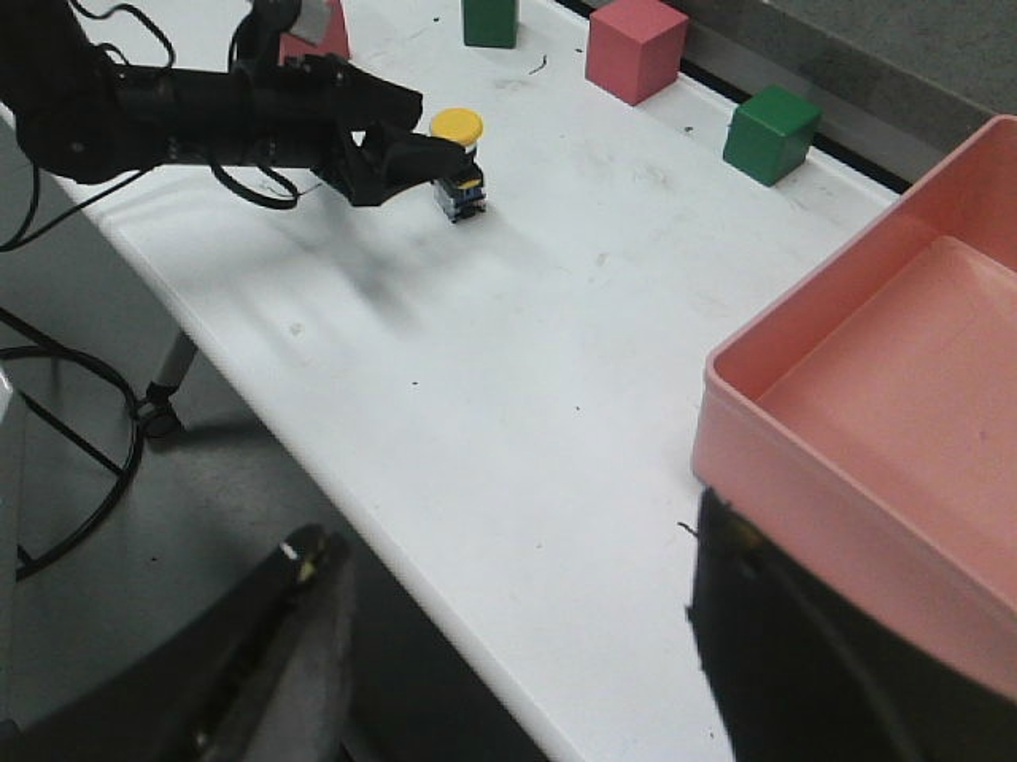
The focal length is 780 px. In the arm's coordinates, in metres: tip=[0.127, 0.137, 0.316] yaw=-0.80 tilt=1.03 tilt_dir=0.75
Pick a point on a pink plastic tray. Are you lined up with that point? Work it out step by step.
Pink plastic tray: at (855, 435)
Where the gripper would land, going straight down: below the picture
Gap right in the picture ≈ 0.213 m
Gap up in the picture ≈ 0.214 m
Picture right, in the arm's axes = (cos(yaw), sin(yaw)) = (cos(-0.80), sin(-0.80)) = (0.697, -0.717)
Picture up, in the arm's axes = (-sin(yaw), cos(yaw)) = (0.717, 0.697)
Move = gap right × picture right + gap up × picture up = 0.213 × (0.697, -0.717) + 0.214 × (0.717, 0.697) = (0.302, -0.004) m
New position = tip + move = (0.127, 0.137) + (0.302, -0.004) = (0.429, 0.133) m
Distance to move = √(0.302² + (-0.004)²) = 0.302 m
Lined up (within 0.02 m)? 0.302 ≥ 0.02, so no
